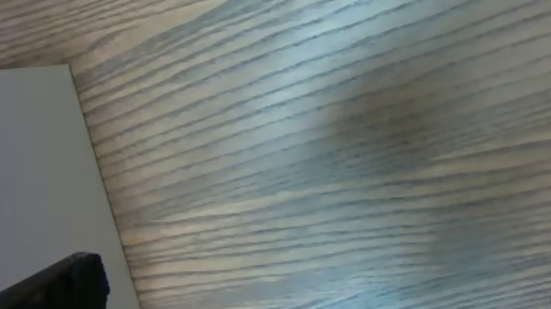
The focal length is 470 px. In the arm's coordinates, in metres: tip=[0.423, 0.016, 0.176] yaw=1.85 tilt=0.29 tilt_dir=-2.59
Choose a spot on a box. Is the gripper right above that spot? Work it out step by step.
Box: at (7, 183)
Going straight down, the gripper lands at: (350, 122)
Gap right in the image ≈ -0.161 m
Gap up in the image ≈ -0.020 m
Image right, in the arm's axes = (cos(yaw), sin(yaw)) = (cos(1.85), sin(1.85)) = (-0.276, 0.961)
Image up, in the arm's axes = (-sin(yaw), cos(yaw)) = (-0.961, -0.276)
Move = gap right × image right + gap up × image up = -0.161 × (-0.276, 0.961) + (-0.020) × (-0.961, -0.276) = (0.064, -0.149) m
New position = tip + move = (0.423, 0.016) + (0.064, -0.149) = (0.487, -0.133) m
Length of the move = √(0.064² + (-0.149)²) = 0.162 m
Lined up (within 0.02 m)? 0.162 ≥ 0.02, so no
